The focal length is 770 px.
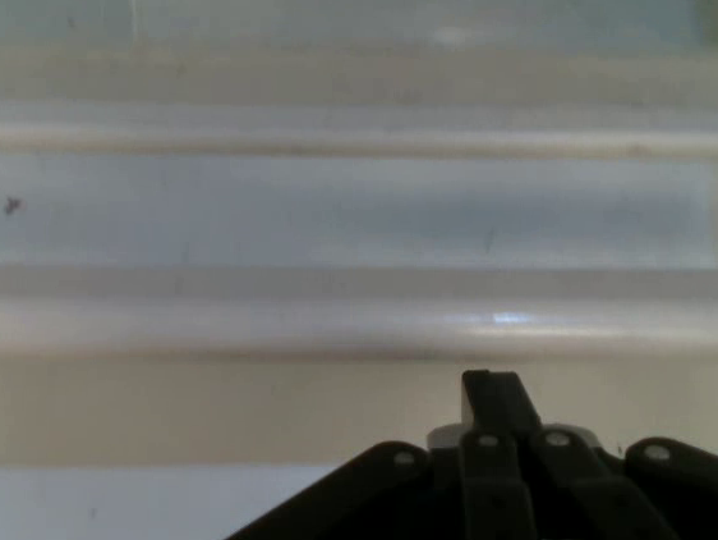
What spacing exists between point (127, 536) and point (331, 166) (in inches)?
6.22

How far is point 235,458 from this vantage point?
27.0 centimetres

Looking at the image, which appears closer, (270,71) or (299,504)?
(299,504)

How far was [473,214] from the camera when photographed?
310 mm

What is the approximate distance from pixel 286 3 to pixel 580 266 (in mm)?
172

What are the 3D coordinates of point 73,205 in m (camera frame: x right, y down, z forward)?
(-0.112, -0.025, 0.305)

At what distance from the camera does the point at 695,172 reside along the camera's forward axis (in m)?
0.321

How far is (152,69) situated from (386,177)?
10.7cm

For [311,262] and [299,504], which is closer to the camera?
[299,504]

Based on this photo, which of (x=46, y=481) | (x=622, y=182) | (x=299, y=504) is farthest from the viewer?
(x=622, y=182)

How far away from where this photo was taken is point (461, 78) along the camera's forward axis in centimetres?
32.7

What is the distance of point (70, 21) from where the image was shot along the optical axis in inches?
13.31

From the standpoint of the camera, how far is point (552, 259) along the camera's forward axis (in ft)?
0.996

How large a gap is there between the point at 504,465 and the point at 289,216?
196 mm

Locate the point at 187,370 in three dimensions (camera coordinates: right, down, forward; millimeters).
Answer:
(-63, 37, 282)

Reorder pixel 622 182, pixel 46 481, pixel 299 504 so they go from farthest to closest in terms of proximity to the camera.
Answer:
1. pixel 622 182
2. pixel 46 481
3. pixel 299 504

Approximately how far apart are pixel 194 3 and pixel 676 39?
21.3cm

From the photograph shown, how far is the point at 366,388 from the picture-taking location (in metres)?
0.281

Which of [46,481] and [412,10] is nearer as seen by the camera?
[46,481]

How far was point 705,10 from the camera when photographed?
13.95 inches

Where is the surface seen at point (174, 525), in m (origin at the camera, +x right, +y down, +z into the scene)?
(-0.062, 0.086, 0.261)

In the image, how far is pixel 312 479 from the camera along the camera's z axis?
26.9 centimetres

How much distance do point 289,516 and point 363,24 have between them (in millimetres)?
272
